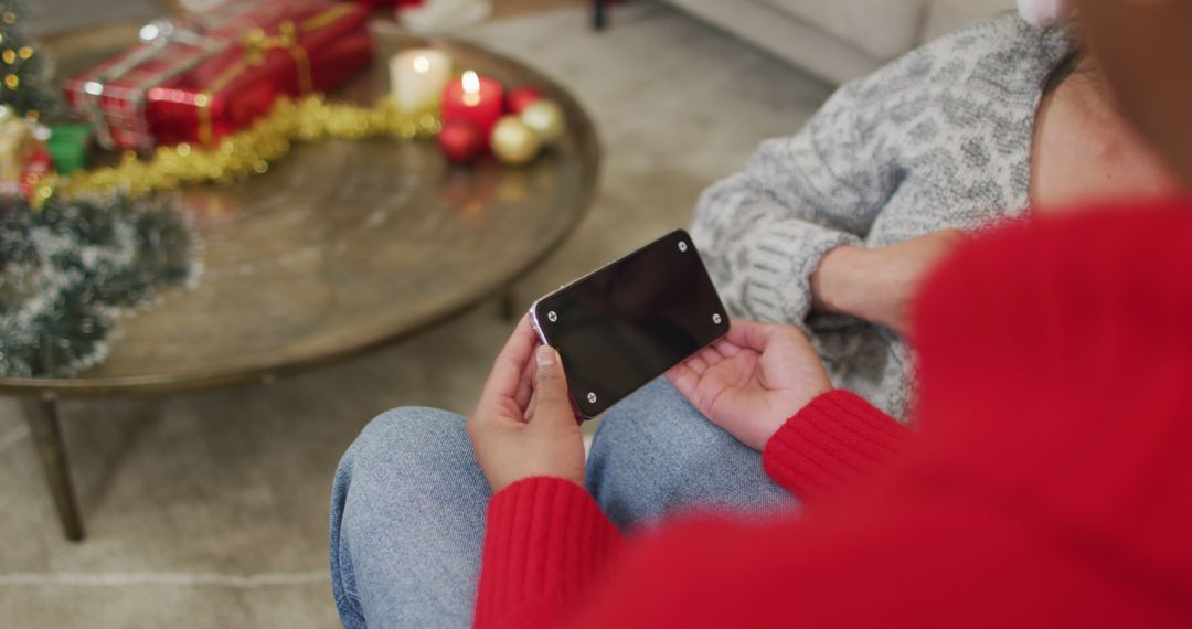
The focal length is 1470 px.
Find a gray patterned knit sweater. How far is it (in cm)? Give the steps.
Location: (881, 185)
Opposite edges: (734, 315), (1060, 29)
Span in pixels = sqrt((1060 - 734)^2 + (315 - 29)^2) = 434 px
Actual span ≈ 42.8 cm
Depth = focal length * actual span / span in pixels = 1470 * 42.8 / 434 = 145.0 cm
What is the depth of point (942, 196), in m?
1.41
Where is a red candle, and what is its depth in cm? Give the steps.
Location: (474, 103)
Opposite edges: (444, 93), (503, 113)
Span in pixels = sqrt((503 - 444)^2 + (113 - 93)^2) = 62 px
Actual span ≈ 9.1 cm
Depth = focal length * actual span / span in pixels = 1470 * 9.1 / 62 = 215.8 cm
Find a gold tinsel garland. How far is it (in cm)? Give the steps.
Location: (244, 149)
Opposite edges: (33, 199), (430, 109)
Span in pixels = sqrt((430 - 33)^2 + (199 - 109)^2) = 407 px
Actual span ≈ 56.3 cm
Depth = focal length * actual span / span in pixels = 1470 * 56.3 / 407 = 203.3 cm
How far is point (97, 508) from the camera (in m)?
1.88
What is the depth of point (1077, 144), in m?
1.36
